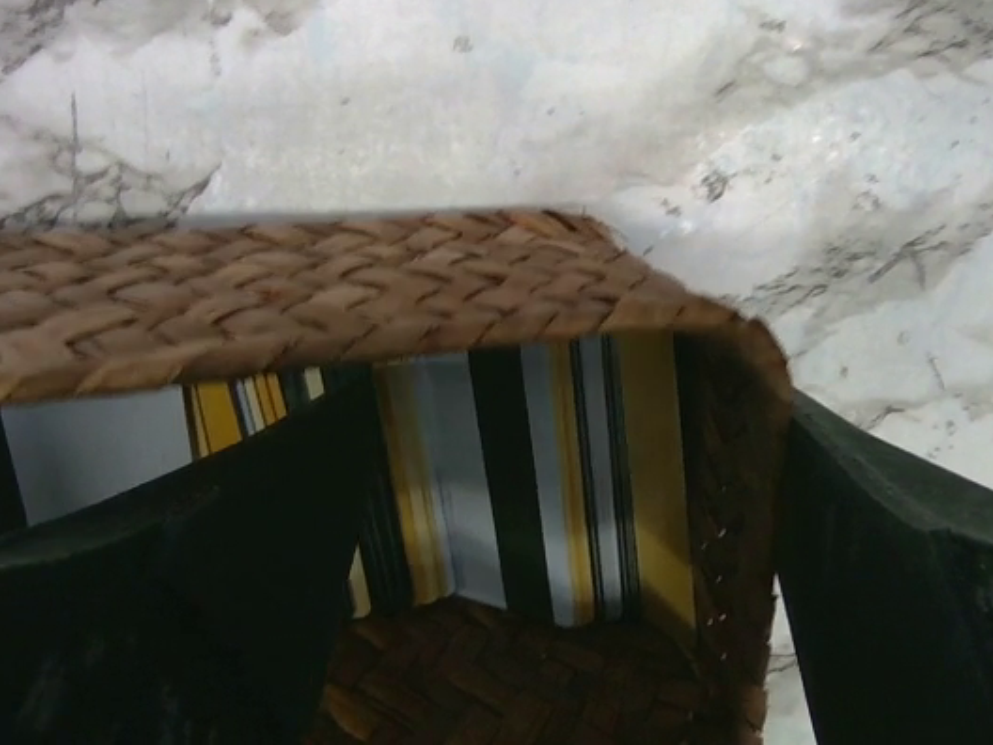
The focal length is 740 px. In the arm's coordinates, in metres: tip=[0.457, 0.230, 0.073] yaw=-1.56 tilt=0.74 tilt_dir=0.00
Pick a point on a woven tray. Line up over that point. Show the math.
Woven tray: at (501, 689)
Where the gripper would land: (566, 343)
Gap right in the picture ~ -0.014 m
Gap up in the picture ~ -0.062 m
Picture right, in the arm's axes = (cos(yaw), sin(yaw)) = (cos(-1.56), sin(-1.56)) = (0.011, -1.000)
Picture up, in the arm's axes = (-sin(yaw), cos(yaw)) = (1.000, 0.011)
Move = gap right * picture right + gap up * picture up = -0.014 * (0.011, -1.000) + (-0.062) * (1.000, 0.011) = (-0.062, 0.013) m
Goal = tip + move = (0.457, 0.230) + (-0.062, 0.013) = (0.395, 0.243) m
Length of the move = sqrt((-0.062)**2 + 0.013**2) = 0.063 m
Lined up before moving (within 0.02 m)? 0.063 >= 0.02, so no
